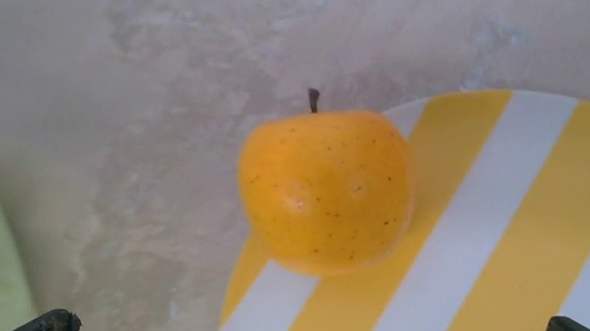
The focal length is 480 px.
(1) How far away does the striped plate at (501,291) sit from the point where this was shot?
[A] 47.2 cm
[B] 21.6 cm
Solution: B
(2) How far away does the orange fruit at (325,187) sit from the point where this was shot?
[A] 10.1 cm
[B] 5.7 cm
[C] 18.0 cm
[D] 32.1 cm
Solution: C
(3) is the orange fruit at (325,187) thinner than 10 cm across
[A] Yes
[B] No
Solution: A
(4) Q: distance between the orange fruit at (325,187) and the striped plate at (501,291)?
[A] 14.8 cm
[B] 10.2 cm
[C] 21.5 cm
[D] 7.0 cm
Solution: B
